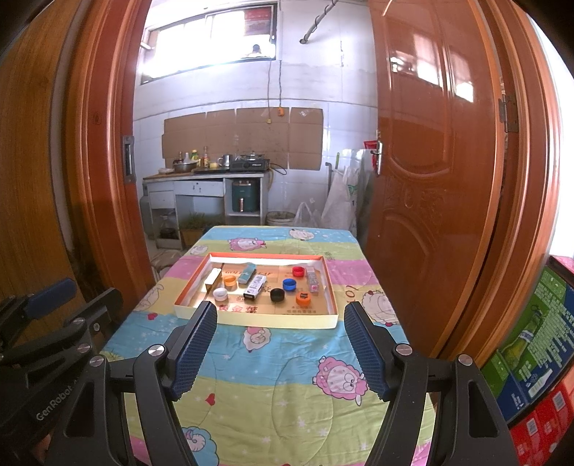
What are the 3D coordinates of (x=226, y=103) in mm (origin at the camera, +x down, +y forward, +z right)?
(-1385, 2039, -632)

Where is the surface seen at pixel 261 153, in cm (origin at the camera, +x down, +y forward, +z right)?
(-82.7, 221.4, -25.9)

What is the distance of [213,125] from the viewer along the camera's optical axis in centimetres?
212.8

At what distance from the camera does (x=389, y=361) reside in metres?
0.068

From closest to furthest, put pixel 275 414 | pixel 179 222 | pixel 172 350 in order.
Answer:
pixel 172 350, pixel 275 414, pixel 179 222

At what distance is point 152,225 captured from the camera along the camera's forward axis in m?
2.039

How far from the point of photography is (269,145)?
2184 mm

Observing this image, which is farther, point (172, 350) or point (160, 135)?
point (160, 135)

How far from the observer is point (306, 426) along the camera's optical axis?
0.195 meters

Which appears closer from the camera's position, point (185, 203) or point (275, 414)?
point (275, 414)

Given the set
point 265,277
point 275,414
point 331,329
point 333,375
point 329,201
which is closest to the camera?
point 275,414

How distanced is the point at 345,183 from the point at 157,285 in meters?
1.391

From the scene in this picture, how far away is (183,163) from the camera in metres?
1.862

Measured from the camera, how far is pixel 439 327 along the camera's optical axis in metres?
0.535

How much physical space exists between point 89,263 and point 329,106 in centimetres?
233.1

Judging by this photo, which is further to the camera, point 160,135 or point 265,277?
point 160,135

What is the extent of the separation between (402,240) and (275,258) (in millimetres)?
584

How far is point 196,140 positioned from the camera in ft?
7.170

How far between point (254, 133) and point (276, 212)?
0.868 m

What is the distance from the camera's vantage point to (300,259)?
1.862ft

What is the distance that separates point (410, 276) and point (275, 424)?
0.753 metres

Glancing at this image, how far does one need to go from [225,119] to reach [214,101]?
263 mm

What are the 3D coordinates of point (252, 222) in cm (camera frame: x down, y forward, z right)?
(-9.8, 202.8, -31.0)
